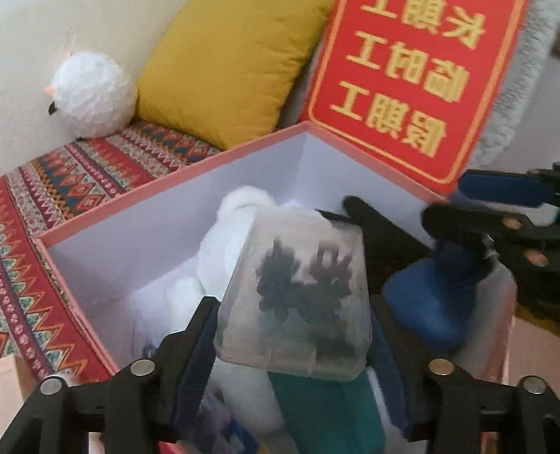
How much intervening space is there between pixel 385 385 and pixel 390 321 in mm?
24

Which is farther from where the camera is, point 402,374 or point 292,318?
point 292,318

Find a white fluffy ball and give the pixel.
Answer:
[90, 94]

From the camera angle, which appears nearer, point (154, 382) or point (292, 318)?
point (154, 382)

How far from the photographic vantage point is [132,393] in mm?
58

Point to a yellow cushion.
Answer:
(230, 63)

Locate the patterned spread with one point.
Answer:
(31, 204)

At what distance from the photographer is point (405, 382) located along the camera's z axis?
0.063 metres

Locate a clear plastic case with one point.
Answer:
[296, 292]

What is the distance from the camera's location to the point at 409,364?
0.068m

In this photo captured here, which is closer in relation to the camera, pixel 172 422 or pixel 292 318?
pixel 172 422

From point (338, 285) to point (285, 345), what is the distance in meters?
0.033

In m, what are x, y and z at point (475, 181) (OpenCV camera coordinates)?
(0.132, -0.029, 0.150)

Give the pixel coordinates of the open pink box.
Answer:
[154, 186]

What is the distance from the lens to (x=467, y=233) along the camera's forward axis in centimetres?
12.4

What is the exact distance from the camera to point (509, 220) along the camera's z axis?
0.099 m

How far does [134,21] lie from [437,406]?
2.623 ft

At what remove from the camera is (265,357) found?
0.313ft

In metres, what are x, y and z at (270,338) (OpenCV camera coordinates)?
(-0.004, 0.041, 0.096)

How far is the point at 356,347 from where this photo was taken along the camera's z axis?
3.47 inches

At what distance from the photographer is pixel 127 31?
1.536ft
